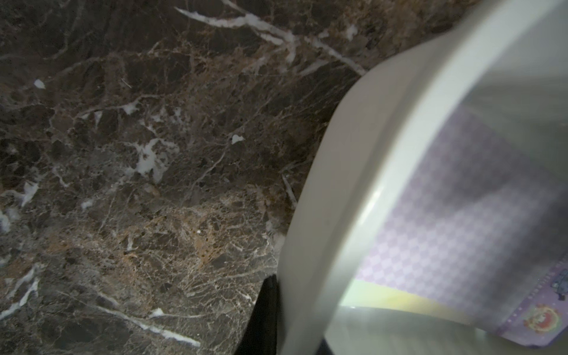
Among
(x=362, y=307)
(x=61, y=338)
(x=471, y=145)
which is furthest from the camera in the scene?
(x=61, y=338)

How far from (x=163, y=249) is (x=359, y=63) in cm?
18.7

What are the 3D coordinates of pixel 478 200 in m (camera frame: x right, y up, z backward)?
(0.126, -0.017, -0.125)

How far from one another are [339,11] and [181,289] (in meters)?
0.217

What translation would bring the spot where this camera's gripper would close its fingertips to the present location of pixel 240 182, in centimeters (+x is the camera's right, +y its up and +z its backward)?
(-2.7, 4.3, -4.8)

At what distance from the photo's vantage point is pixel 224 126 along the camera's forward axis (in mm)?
138

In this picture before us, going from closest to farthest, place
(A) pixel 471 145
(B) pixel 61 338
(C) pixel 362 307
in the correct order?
1. (A) pixel 471 145
2. (C) pixel 362 307
3. (B) pixel 61 338

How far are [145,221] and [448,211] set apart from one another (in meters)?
0.206

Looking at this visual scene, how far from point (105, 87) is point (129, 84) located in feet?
0.054

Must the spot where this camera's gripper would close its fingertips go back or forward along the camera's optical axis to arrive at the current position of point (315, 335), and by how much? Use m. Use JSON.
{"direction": "back", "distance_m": 0.038}

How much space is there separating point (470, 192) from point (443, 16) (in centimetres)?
10.9

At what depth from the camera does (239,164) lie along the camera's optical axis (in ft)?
0.463

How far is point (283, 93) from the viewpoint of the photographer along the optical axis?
0.135m

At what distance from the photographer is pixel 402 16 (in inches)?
5.12

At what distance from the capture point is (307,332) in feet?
0.197

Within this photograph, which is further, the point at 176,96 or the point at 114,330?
the point at 114,330

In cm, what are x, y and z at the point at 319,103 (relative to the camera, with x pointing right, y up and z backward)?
(2.8, 4.4, -13.7)

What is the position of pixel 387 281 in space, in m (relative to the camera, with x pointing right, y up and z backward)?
(0.075, -0.070, -0.137)

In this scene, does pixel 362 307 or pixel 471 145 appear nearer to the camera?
pixel 471 145

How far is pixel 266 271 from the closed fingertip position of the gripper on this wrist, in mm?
61

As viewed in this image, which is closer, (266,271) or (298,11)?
(298,11)

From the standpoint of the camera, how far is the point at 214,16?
0.422 ft

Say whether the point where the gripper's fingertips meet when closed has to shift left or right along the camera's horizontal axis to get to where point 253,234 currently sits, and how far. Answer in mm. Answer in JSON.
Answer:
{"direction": "left", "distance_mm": 19}

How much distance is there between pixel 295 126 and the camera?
0.454 ft

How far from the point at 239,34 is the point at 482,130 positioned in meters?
0.158

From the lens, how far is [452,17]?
0.131 m

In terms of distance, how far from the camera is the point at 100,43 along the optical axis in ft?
0.425
